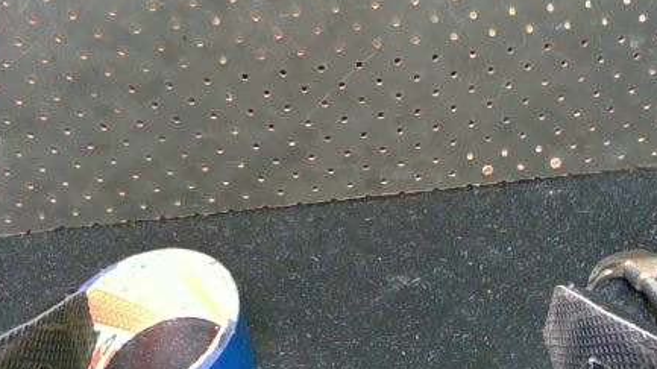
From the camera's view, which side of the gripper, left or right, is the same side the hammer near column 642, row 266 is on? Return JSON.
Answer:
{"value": "right"}
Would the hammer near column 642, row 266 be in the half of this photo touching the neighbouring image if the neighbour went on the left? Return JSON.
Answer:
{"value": "no"}
